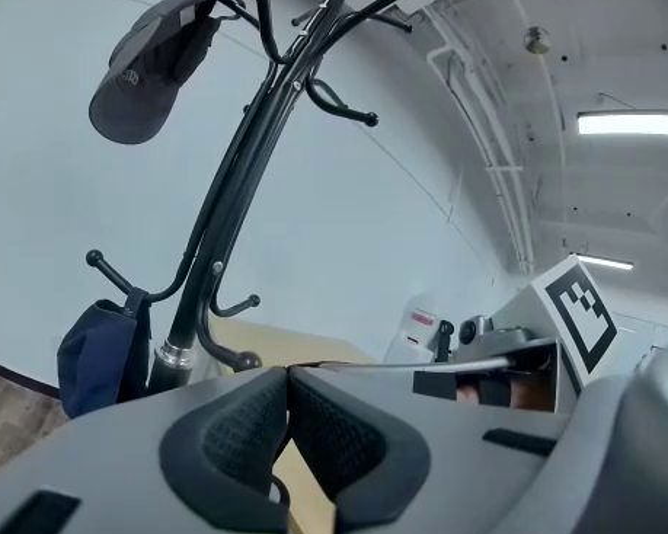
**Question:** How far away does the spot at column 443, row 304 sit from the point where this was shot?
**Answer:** approx. 96.8 inches

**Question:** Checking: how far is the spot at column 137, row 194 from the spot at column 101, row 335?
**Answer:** approx. 34.4 inches

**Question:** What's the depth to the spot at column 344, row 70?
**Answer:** approx. 48.9 inches

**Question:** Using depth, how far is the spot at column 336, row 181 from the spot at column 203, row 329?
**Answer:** approx. 50.8 inches

